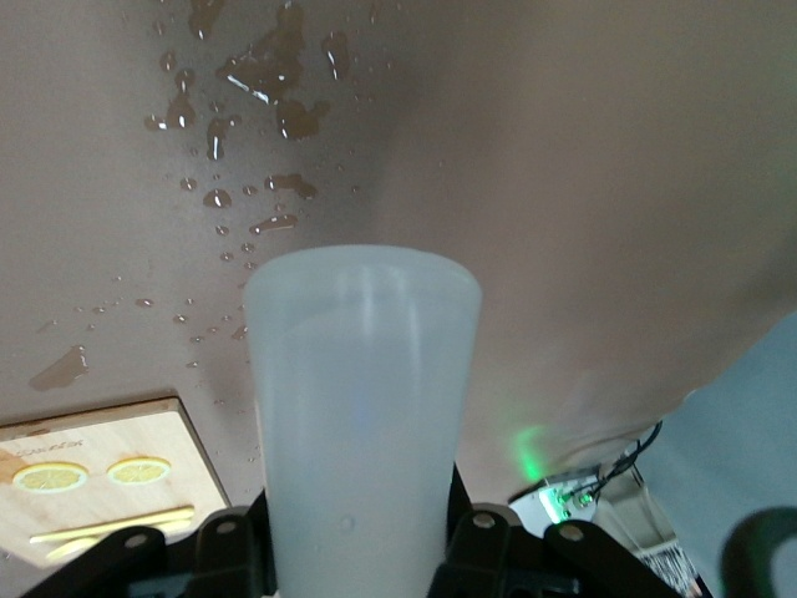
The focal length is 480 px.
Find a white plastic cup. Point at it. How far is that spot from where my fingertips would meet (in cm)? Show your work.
Where the fingertips would meet: pixel (369, 476), depth ≈ 16.4 cm
White plastic cup: pixel (361, 335), depth ≈ 12.0 cm
Ahead = object depth - fingertip depth = 12.0 - 16.4 = -4.4 cm
Right of the fingertips ≈ 0.1 cm
Down from the fingertips ≈ -5.1 cm
Total distance = √(ahead² + right² + down²) = √((-4.4)² + 0.1² + (-5.1)²) = 6.7 cm
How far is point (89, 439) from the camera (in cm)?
43.2
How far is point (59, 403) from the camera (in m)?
0.409
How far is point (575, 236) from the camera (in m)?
0.434
